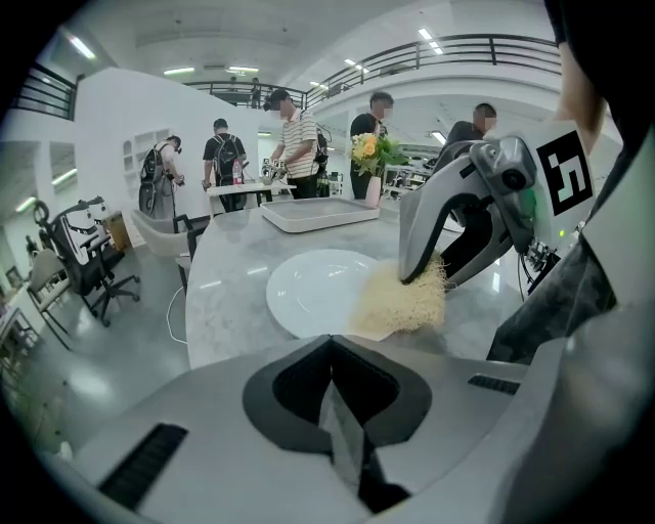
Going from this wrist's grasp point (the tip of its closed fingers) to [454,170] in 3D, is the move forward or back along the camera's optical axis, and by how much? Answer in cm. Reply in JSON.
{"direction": "back", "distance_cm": 2.5}

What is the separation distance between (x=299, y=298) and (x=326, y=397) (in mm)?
91

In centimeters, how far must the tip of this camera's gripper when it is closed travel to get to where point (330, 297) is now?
4.9

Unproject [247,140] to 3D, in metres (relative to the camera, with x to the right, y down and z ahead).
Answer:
(-1.693, -2.488, 2.513)

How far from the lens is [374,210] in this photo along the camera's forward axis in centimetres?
42.9

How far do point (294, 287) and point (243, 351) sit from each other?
81 millimetres

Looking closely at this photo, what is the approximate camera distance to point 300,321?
126 millimetres

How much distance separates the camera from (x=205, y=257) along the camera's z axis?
21.4cm

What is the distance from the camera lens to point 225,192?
0.927 m

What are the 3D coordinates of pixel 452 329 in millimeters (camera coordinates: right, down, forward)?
(131, 73, 129)

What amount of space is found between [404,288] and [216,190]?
1371 mm

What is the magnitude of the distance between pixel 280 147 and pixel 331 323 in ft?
6.103

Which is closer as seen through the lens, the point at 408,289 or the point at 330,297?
the point at 408,289

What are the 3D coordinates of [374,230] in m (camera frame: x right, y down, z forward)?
(0.108, -0.071, 0.358)

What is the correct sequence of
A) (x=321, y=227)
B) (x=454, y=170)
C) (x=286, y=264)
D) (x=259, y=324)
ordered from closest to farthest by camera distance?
(x=454, y=170), (x=259, y=324), (x=286, y=264), (x=321, y=227)

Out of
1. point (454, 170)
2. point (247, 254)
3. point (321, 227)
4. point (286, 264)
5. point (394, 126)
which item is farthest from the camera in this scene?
point (394, 126)

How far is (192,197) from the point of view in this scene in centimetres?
216.1

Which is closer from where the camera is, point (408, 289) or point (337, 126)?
point (408, 289)

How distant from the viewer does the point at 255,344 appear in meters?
0.111

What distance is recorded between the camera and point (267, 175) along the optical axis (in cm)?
128.9

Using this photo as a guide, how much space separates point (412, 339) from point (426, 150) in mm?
3268

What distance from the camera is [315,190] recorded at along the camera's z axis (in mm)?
1444

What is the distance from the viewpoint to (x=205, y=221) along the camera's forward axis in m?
2.404

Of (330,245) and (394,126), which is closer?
(330,245)

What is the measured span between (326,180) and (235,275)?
5.207 feet

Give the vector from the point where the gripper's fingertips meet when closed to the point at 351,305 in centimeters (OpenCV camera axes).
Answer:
(1.4, -0.9, 3.7)

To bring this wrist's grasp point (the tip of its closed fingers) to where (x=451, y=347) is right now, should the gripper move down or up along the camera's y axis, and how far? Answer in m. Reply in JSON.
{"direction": "down", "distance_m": 0.029}
